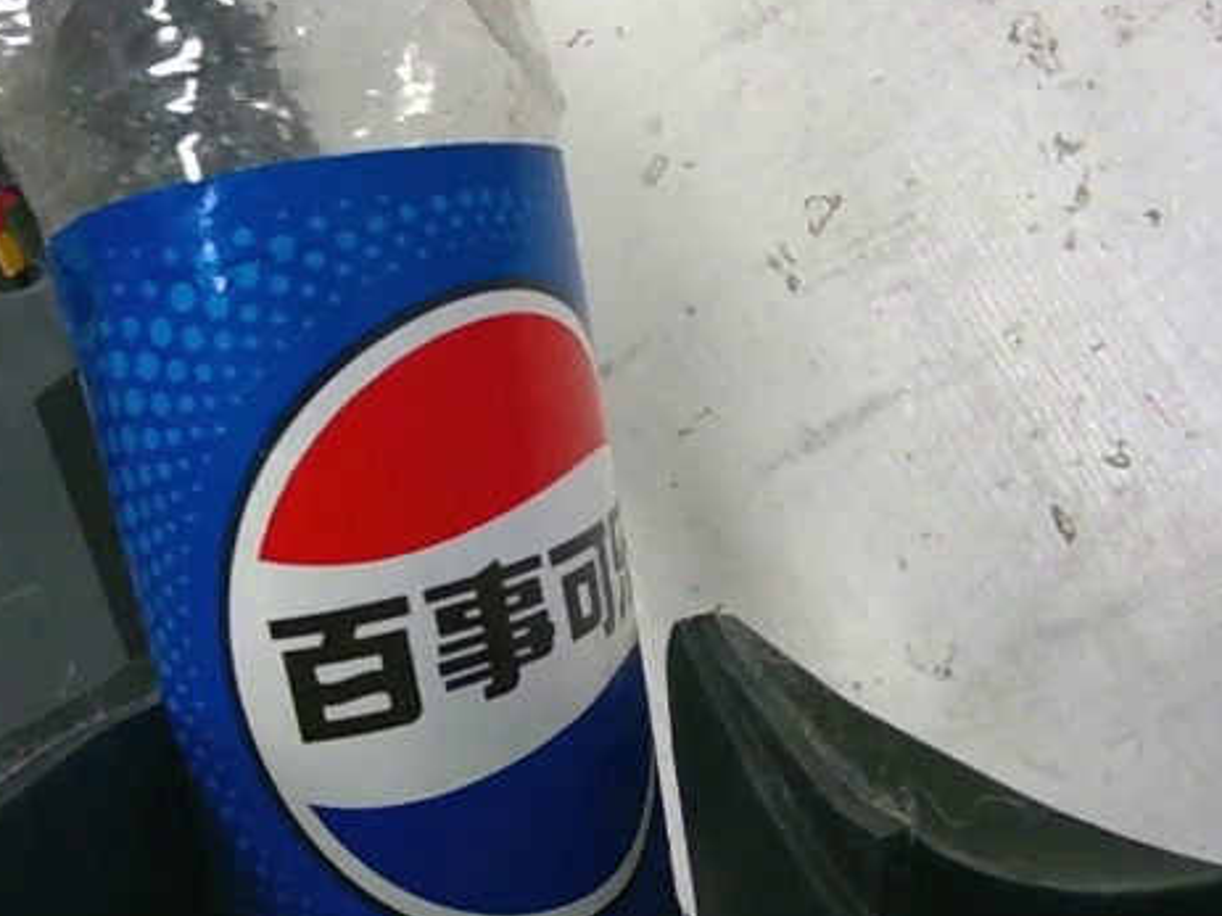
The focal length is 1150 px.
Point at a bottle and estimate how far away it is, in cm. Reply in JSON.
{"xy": [249, 43], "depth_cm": 8.8}
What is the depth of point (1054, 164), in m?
0.341
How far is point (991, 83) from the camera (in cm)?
35.1
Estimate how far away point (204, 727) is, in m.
0.095
